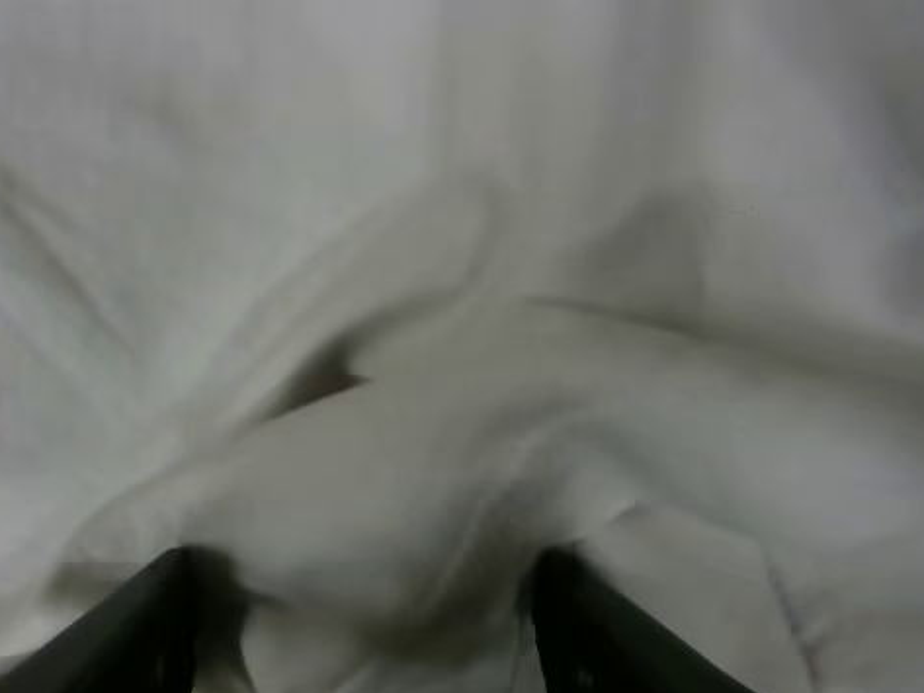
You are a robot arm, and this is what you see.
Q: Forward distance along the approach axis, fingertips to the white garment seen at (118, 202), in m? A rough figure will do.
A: Something like 0.04 m.
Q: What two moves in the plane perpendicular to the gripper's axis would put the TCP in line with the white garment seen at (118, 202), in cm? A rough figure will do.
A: Move the gripper 4 cm left and 5 cm up.
